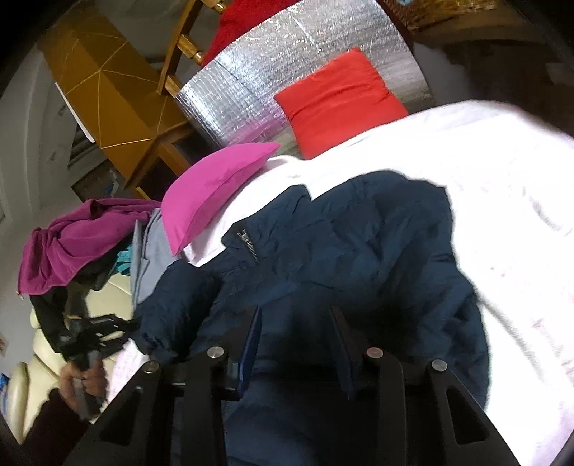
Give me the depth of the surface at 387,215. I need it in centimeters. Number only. 18.7
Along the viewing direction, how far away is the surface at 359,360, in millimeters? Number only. 72
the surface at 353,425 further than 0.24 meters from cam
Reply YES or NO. NO.
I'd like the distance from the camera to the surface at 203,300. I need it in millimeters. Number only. 283
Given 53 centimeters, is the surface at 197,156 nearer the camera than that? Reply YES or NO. NO.
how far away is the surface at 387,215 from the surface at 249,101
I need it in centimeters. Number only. 88.4
